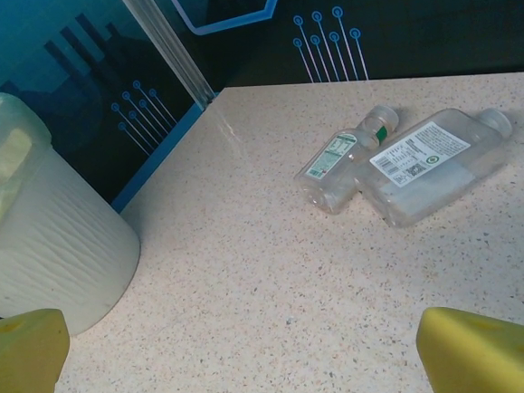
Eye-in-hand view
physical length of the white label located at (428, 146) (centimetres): 8.3
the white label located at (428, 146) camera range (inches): 15.3
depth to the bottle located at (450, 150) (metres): 0.369
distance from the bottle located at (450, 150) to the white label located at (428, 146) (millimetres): 25
